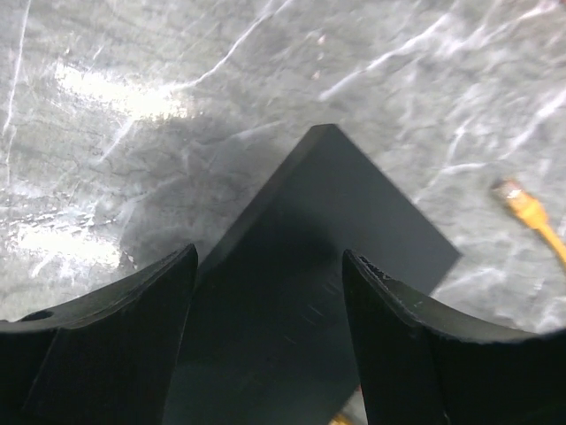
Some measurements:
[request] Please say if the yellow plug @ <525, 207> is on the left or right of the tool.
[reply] right
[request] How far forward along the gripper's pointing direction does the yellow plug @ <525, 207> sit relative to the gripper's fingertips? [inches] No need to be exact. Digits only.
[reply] 2
